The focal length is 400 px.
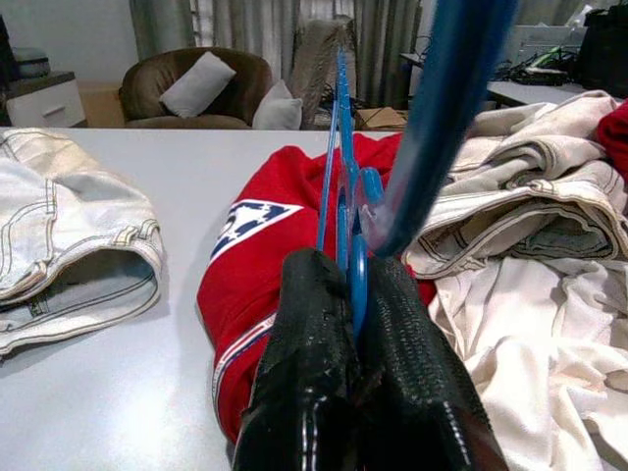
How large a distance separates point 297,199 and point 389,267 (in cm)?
34.9

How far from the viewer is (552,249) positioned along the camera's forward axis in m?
0.322

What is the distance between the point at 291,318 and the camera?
0.066 metres

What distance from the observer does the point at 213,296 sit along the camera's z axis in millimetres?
295

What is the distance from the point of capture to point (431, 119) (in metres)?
0.070

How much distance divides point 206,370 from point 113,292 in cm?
12.7

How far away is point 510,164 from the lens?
0.328 m

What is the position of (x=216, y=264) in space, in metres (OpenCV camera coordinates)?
(-0.079, 0.025, 0.324)

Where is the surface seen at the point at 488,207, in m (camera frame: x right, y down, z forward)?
(0.130, -0.019, 0.294)

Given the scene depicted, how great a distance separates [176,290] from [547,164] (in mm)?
324

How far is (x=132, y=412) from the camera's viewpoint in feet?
0.782

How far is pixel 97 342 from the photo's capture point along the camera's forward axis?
28.7cm

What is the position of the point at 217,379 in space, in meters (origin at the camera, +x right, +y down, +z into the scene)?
(-0.053, 0.080, 0.219)

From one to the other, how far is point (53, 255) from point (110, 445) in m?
0.209

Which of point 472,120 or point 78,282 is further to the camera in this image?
point 78,282

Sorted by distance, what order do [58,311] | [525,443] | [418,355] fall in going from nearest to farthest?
[418,355] → [525,443] → [58,311]

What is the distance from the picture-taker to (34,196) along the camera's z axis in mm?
446

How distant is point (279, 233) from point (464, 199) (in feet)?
0.515

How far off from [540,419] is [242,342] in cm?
16.2

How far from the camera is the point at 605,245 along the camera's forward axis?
29.3 centimetres

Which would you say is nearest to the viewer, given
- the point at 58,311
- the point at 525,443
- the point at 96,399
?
the point at 525,443

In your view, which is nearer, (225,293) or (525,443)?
(525,443)

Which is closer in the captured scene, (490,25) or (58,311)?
(490,25)
